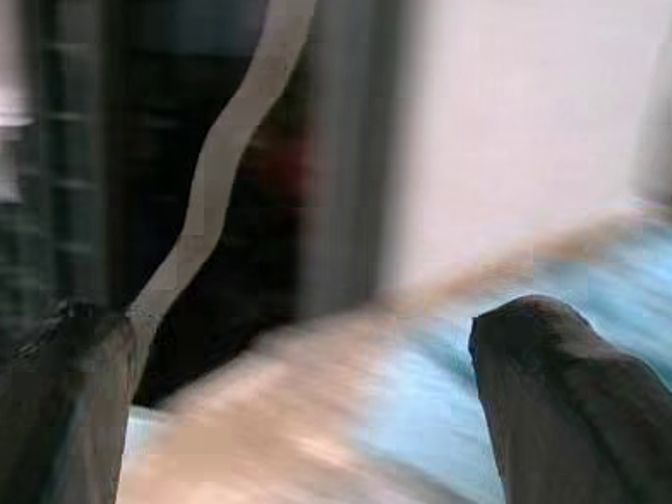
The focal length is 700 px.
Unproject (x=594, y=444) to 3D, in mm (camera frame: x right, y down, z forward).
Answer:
(24, 18, 68)

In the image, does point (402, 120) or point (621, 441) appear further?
point (402, 120)

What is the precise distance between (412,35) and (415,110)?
3.03 inches

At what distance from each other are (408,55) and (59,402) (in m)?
0.723

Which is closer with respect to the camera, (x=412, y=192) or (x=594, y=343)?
(x=594, y=343)

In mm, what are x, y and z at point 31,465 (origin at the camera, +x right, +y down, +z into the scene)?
(-27, 19, 59)

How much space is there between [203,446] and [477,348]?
0.158m

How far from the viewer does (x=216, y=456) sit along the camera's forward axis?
0.760 ft

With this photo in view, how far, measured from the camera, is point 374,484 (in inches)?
7.73

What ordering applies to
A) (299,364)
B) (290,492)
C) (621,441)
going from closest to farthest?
1. (621,441)
2. (290,492)
3. (299,364)

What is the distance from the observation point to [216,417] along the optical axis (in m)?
0.247

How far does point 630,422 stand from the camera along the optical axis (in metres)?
0.069

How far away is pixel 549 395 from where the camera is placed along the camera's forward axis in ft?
0.251

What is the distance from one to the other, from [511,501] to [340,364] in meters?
0.166

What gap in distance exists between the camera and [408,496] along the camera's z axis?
7.39 inches

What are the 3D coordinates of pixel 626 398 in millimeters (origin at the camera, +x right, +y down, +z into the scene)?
(29, 15, 72)

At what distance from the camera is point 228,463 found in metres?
0.227

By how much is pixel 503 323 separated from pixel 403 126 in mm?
669

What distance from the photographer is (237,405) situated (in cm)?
24.9

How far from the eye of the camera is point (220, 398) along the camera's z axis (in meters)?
0.251

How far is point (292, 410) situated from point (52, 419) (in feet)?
0.599

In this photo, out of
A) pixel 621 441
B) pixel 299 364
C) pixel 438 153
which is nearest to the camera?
pixel 621 441
